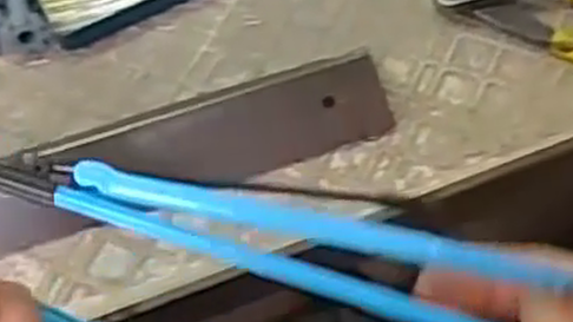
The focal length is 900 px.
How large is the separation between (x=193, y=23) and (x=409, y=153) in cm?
13.1

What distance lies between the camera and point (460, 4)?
40.9 centimetres

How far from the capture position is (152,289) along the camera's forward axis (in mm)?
380

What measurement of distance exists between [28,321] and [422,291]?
11.1cm

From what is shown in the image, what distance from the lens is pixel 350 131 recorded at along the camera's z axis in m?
0.392

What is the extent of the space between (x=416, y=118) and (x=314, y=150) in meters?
0.047

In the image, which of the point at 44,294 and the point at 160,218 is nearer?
the point at 160,218

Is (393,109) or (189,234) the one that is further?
(393,109)

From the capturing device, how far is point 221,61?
0.427 metres

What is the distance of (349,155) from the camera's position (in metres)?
0.391

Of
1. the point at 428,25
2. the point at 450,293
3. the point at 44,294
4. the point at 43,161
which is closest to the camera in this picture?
the point at 43,161

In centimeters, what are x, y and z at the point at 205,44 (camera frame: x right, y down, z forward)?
(-3.8, -5.6, 43.6)

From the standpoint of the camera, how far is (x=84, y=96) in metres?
0.434

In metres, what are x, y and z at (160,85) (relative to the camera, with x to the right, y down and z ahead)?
(-0.058, -0.035, 0.426)

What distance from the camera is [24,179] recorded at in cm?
24.3

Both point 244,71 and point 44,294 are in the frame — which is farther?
point 244,71

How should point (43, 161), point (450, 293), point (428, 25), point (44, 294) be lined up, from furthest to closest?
1. point (428, 25)
2. point (44, 294)
3. point (450, 293)
4. point (43, 161)

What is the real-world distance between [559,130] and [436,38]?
0.073 metres

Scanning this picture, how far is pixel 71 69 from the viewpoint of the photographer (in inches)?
17.41

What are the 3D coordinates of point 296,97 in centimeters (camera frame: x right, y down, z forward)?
(0.4, -2.7, 38.8)

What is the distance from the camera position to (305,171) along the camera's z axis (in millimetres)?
392

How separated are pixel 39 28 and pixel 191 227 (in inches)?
8.75

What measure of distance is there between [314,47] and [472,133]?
0.288 ft
